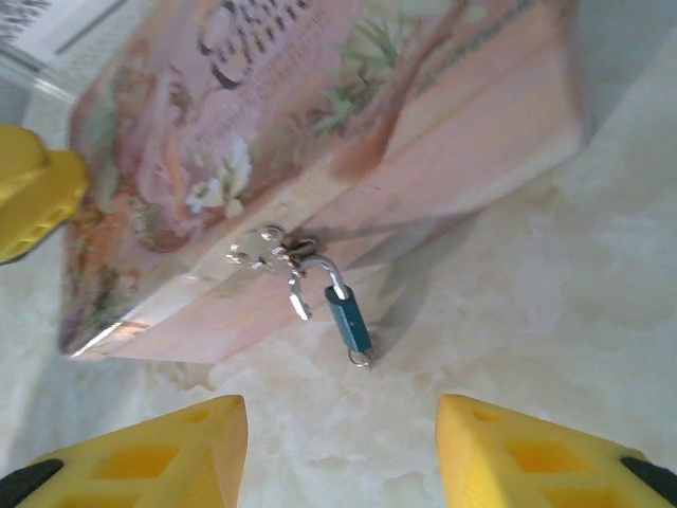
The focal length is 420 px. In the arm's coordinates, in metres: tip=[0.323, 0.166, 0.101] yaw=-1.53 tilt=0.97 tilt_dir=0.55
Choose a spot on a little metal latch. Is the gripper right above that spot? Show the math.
Little metal latch: at (262, 254)
Going straight down, the gripper lands at: (473, 412)
Error right in the picture ≈ -0.048 m
Error up in the picture ≈ 0.056 m
Picture right, in the arm's axes = (cos(yaw), sin(yaw)) = (cos(-1.53), sin(-1.53)) = (0.041, -0.999)
Picture up, in the arm's axes = (-sin(yaw), cos(yaw)) = (0.999, 0.041)
Move = error right × picture right + error up × picture up = -0.048 × (0.041, -0.999) + 0.056 × (0.999, 0.041) = (0.054, 0.050) m
New position = tip + move = (0.323, 0.166) + (0.054, 0.050) = (0.377, 0.216) m
Distance to move = √(0.054² + 0.050²) = 0.074 m
Lined up (within 0.02 m)? 0.074 ≥ 0.02, so no
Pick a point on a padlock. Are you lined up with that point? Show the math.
Padlock: at (347, 315)
Going straight down, the gripper lands at: (473, 412)
Error right in the picture ≈ -0.037 m
Error up in the picture ≈ 0.039 m
Picture right, in the arm's axes = (cos(yaw), sin(yaw)) = (cos(-1.53), sin(-1.53)) = (0.041, -0.999)
Picture up, in the arm's axes = (-sin(yaw), cos(yaw)) = (0.999, 0.041)
Move = error right × picture right + error up × picture up = -0.037 × (0.041, -0.999) + 0.039 × (0.999, 0.041) = (0.037, 0.039) m
New position = tip + move = (0.323, 0.166) + (0.037, 0.039) = (0.360, 0.205) m
Distance to move = √(0.037² + 0.039²) = 0.054 m
Lined up (within 0.02 m)? 0.054 ≥ 0.02, so no
